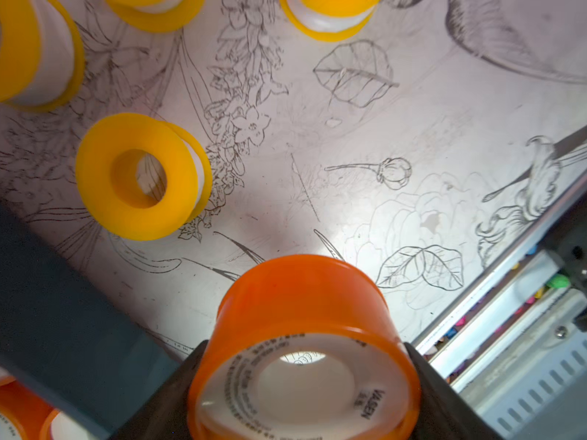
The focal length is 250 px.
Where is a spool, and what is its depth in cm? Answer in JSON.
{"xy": [126, 136], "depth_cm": 11.6}
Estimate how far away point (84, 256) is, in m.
0.148
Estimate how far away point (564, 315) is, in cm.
18.7
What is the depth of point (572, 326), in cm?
19.0
